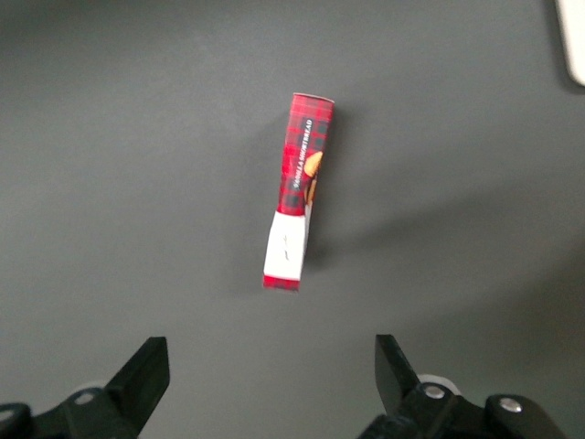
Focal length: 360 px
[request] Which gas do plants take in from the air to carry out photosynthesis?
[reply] Carbon dioxide
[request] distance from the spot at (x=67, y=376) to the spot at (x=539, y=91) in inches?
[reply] 30.2
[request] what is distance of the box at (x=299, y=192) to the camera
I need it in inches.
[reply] 14.0
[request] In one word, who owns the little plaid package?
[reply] Unknown
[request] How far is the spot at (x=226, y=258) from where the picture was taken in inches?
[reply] 19.2
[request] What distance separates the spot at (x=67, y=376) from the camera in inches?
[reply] 21.6
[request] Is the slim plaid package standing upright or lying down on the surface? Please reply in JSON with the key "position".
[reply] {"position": "lying down"}
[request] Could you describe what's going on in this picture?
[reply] A slim red and black plaid package with a white section lies on a plain grey surface, casting soft shadows to its right. Two black gripper fingers with metal screws reach in from the bottom corners, and part of a pale object shows at the top right.
